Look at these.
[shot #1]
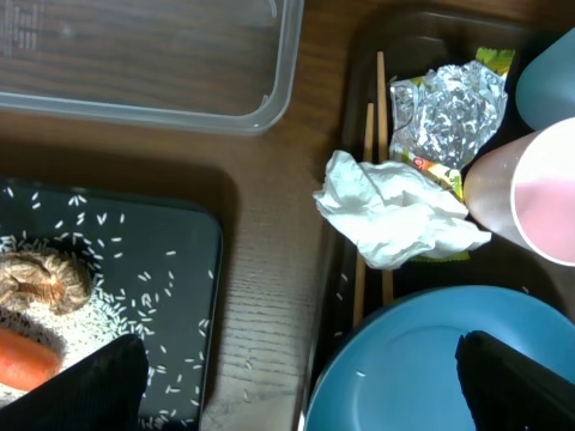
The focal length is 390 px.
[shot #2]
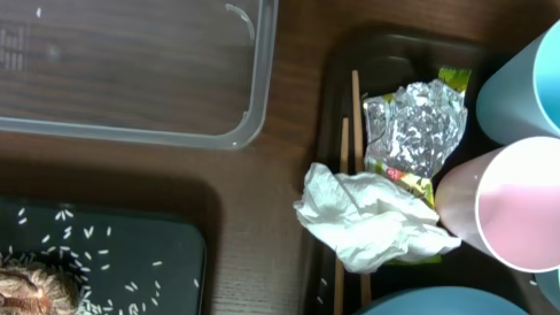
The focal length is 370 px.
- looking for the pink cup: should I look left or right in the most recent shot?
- right
